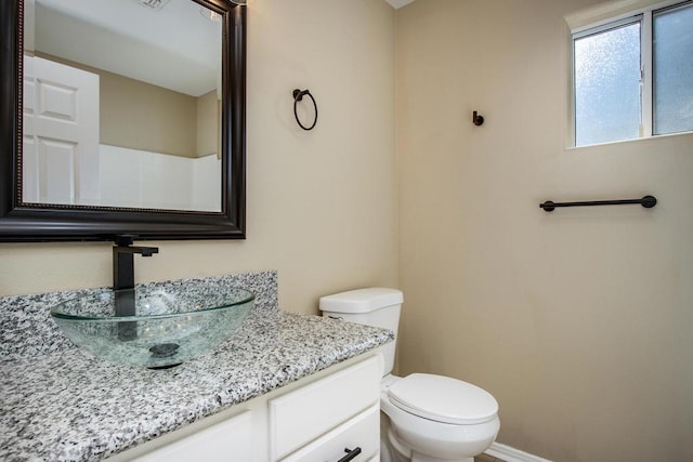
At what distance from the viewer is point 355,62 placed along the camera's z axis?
6.48ft

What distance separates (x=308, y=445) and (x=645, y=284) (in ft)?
4.75

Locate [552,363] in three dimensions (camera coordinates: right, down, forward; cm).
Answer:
(92, 59, 172)

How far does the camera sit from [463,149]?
2.00 meters

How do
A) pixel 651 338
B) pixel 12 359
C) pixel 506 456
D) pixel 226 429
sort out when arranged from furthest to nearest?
1. pixel 506 456
2. pixel 651 338
3. pixel 12 359
4. pixel 226 429

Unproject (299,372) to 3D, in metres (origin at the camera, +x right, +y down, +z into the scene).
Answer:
(-0.10, 0.31, 0.83)

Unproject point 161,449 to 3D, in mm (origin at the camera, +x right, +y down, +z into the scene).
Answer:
(-303, 359, 628)

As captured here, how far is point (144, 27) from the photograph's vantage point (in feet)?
3.87

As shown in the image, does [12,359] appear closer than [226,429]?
No

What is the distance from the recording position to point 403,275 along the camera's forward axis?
2242 mm

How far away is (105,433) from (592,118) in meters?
2.03

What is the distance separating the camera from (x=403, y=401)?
1.47 metres

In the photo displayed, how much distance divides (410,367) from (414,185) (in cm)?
104

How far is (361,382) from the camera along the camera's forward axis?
3.38ft

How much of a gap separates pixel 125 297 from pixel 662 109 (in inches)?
82.0

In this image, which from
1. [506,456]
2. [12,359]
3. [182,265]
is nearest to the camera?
[12,359]

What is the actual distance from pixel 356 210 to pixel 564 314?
1062mm

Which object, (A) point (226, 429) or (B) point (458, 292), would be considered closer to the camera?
(A) point (226, 429)

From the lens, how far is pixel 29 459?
50 centimetres

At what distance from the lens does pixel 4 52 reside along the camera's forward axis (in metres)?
0.90

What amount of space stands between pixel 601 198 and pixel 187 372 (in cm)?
167

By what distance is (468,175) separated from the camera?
1.98m

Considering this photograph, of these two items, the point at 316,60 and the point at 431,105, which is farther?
the point at 431,105
